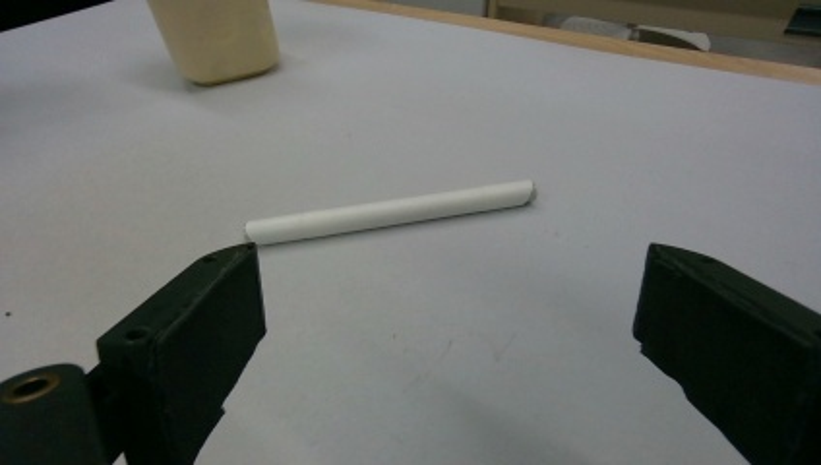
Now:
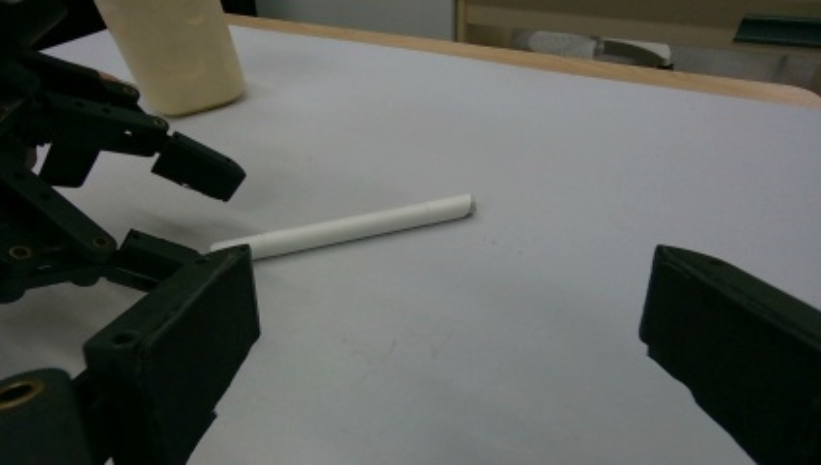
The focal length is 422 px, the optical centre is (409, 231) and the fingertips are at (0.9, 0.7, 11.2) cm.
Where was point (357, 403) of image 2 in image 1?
[410, 409]
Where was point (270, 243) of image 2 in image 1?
[309, 224]
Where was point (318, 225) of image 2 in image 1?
[362, 207]
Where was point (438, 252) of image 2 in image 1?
[495, 242]
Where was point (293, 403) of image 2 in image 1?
[339, 405]
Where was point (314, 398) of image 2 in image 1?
[362, 400]
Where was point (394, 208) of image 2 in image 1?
[446, 191]
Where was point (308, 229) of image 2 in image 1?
[352, 211]
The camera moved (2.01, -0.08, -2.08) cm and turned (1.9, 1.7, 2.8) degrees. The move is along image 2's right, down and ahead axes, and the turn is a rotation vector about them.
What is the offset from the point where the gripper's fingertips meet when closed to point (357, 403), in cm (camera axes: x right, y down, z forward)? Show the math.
Match in image 1: (410, 409)
Lens distortion: small
With the camera's turn undone = (410, 409) rotated by (-1.9, -1.7, -2.8) degrees = (407, 426)
Parallax in x = 407 - 357 = 50 px
Pixels from centre = 407 - 409 = -2 px
Depth = (focal length * move right - pixels from centre * move ahead) / parallax = (422 * 2.01 - (-2) * (-2.08)) / 50 = (848.22 - 4.16) / 50 = 844.06 / 50 = 16.9 cm
Right of the camera = (x - centre x) * depth / focal length = (357 - 409) * 16.9 / 422 = -2.1 cm
Down from the camera = (y - centre y) * depth / focal length = (403 - 231) * 16.9 / 422 = 6.9 cm
From the fingertips = (right, down, depth) - fingertips = (-2.1, 6.9, 16.9) - (0.9, 0.7, 11.2) = (-3.0, 6.2, 5.7) cm
Would the fingertips close on that exact spot? no
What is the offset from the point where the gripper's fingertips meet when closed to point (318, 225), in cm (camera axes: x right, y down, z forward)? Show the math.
Match in image 1: (362, 207)
Lens distortion: small
With the camera's turn undone = (362, 207) rotated by (-1.9, -1.7, -2.8) degrees = (349, 224)
Parallax in x = 349 - 318 = 31 px
Pixels from centre = 349 - 409 = -60 px
Depth = (focal length * move right - pixels from centre * move ahead) / parallax = (422 * 2.01 - (-60) * (-2.08)) / 31 = (848.22 - 124.8) / 31 = 723.42 / 31 = 23.3 cm
Right of the camera = (x - centre x) * depth / focal length = (318 - 409) * 23.3 / 422 = -5.0 cm
Down from the camera = (y - centre y) * depth / focal length = (225 - 231) * 23.3 / 422 = -0.3 cm
From the fingertips = (right, down, depth) - fingertips = (-5.0, -0.3, 23.3) - (0.9, 0.7, 11.2) = (-5.9, -1.0, 12.1) cm
Would the fingertips close on that exact spot? no
